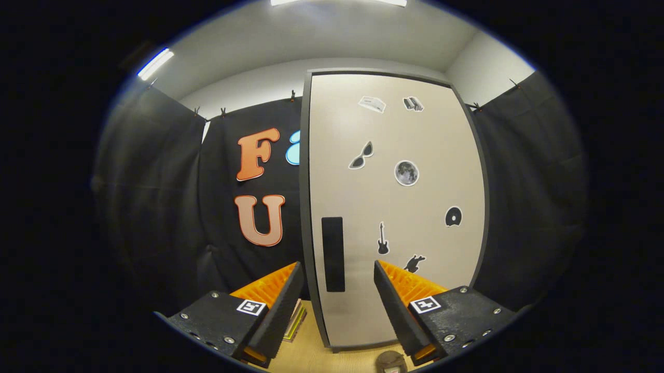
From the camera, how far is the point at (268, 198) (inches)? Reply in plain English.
By my estimate, the point at (268, 198) is 31.0 inches from the camera.

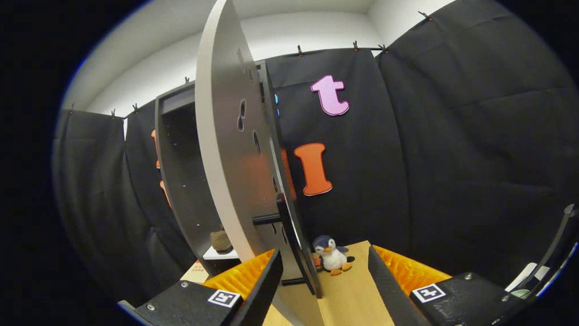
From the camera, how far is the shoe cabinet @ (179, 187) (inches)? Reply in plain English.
By my estimate, the shoe cabinet @ (179, 187) is 21.2 inches from the camera.

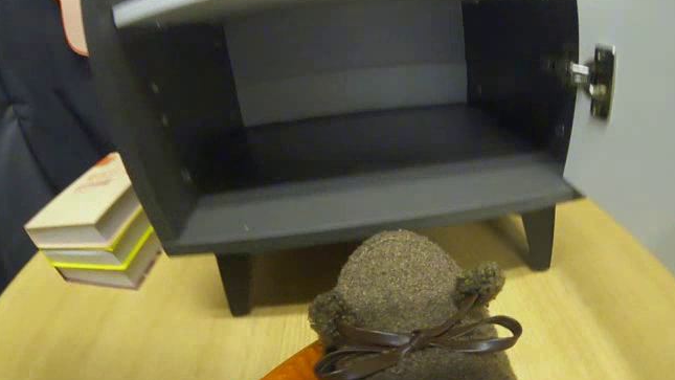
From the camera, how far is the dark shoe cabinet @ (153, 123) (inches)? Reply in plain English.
By my estimate, the dark shoe cabinet @ (153, 123) is 8.5 inches from the camera.

